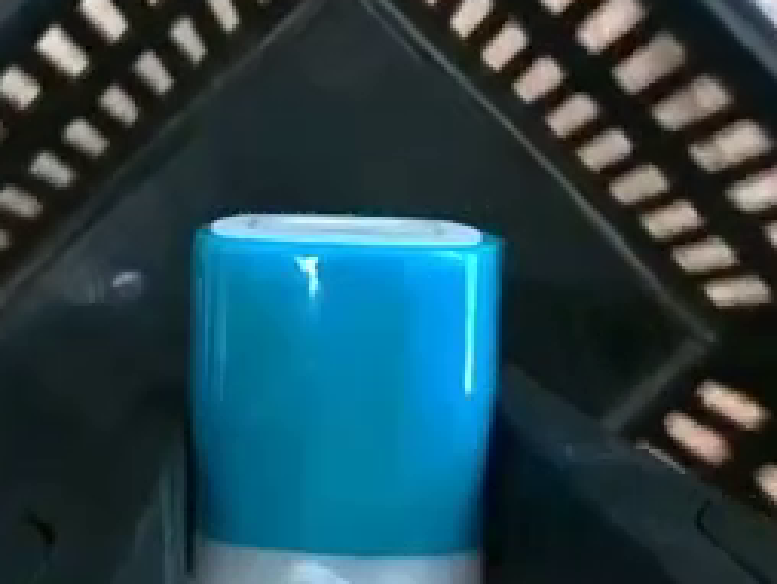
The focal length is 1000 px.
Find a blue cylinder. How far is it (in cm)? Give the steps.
Pixel: (341, 328)
Edge pixels: (195, 413), (489, 422)
Size in the image = √((489 - 195)² + (422 - 413)²) = 294 px
Physical size ≈ 2.6 cm
Depth = focal length · physical size / size in the image = 1000 · 2.6 / 294 = 8.8 cm
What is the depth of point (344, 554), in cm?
8.5
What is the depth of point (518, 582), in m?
0.088
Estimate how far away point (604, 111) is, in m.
0.133
